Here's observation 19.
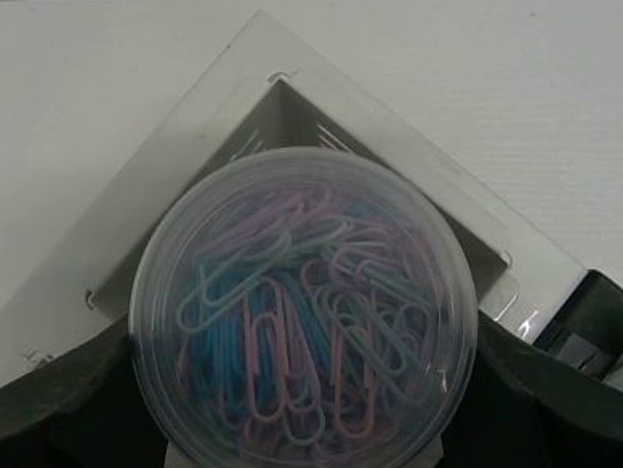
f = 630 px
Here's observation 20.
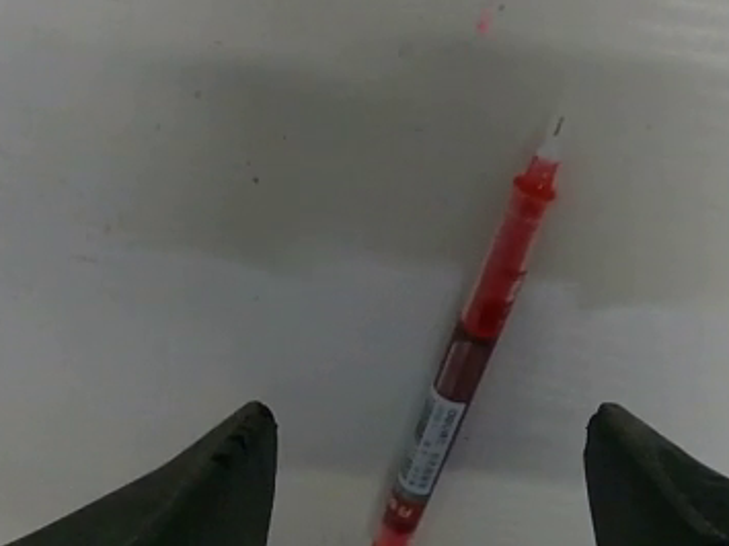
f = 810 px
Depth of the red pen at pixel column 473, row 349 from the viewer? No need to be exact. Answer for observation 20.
Looks like 17 cm.
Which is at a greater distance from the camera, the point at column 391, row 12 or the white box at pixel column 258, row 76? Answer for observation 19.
The point at column 391, row 12 is more distant.
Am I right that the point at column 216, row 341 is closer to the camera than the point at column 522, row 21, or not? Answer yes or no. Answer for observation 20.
No
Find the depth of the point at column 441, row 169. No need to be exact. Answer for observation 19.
It's roughly 16 cm from the lens.
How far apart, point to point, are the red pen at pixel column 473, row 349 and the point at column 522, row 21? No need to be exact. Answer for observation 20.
Approximately 7 cm.
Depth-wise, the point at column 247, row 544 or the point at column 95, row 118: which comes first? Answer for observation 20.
The point at column 247, row 544 is in front.
